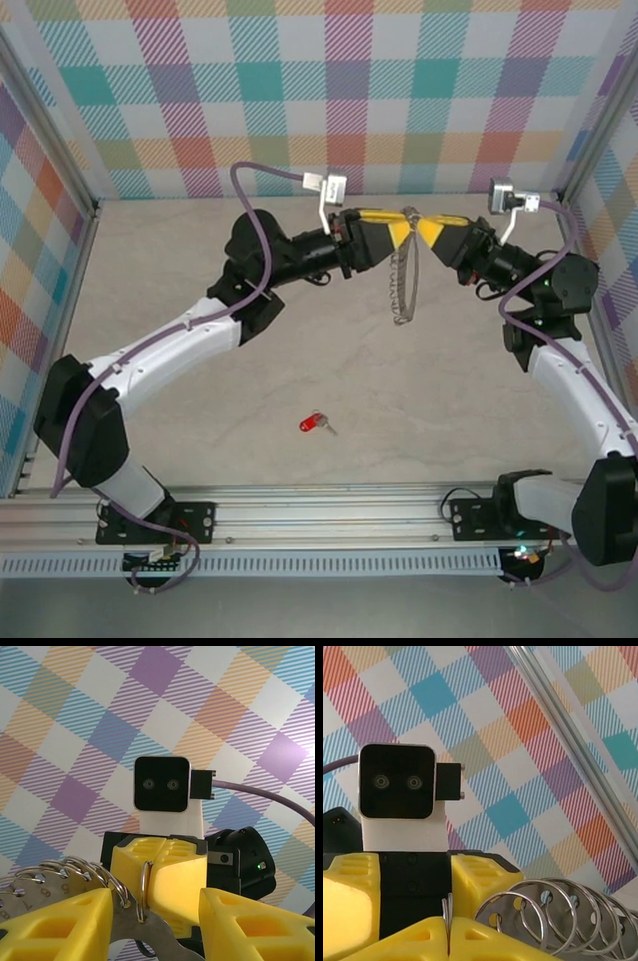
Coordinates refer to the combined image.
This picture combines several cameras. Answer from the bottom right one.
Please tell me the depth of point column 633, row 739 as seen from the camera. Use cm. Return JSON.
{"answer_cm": 74.5}
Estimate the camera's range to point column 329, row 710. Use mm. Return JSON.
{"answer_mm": 766}
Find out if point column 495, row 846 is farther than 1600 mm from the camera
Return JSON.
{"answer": false}
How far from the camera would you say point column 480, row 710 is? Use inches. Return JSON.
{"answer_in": 33.7}
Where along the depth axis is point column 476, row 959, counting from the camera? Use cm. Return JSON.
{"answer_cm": 7.0}
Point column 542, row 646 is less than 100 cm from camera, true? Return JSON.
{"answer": true}
